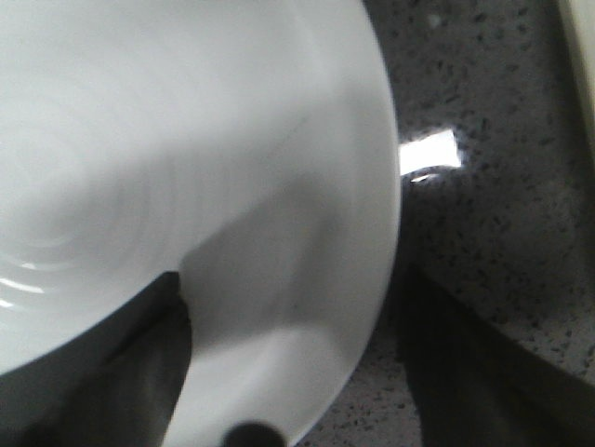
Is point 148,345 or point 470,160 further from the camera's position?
point 470,160

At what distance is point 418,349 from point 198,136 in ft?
0.24

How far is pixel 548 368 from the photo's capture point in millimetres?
74

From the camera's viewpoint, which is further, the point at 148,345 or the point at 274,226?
the point at 274,226

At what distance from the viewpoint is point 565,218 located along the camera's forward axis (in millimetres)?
115

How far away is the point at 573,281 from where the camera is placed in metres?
0.12

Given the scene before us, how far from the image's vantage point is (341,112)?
11.0 centimetres

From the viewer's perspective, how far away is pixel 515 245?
0.12 meters

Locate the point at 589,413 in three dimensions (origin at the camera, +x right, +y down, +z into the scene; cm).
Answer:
(4.0, 2.9, 6.3)

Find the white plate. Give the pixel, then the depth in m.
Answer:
(186, 141), 0.113 m

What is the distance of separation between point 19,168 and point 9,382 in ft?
0.21

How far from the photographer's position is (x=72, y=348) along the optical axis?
0.08 meters

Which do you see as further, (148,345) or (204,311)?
(204,311)

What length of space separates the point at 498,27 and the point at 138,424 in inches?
4.46

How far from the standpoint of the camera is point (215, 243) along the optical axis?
0.391ft

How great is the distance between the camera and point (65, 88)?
0.367ft

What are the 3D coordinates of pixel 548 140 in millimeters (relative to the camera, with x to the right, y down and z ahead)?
(60, -15, 111)

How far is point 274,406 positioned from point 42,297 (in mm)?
70
